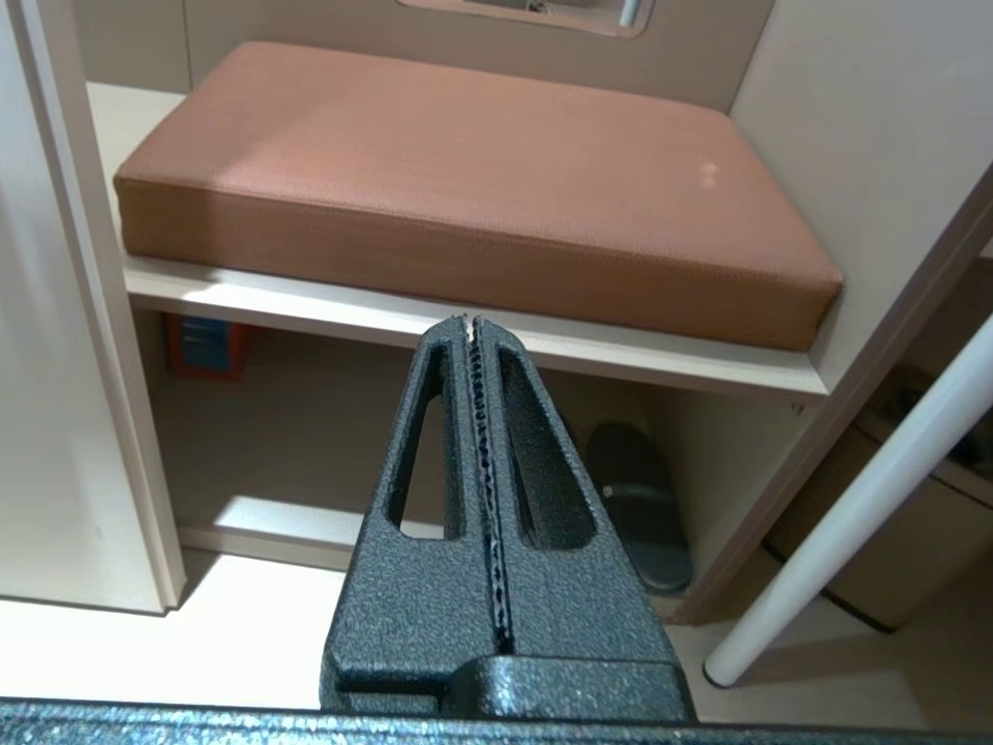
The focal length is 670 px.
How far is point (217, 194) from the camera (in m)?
0.615
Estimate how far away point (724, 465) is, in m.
0.791
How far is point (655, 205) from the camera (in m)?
0.662
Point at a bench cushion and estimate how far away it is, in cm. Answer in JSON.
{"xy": [461, 167], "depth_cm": 67.8}
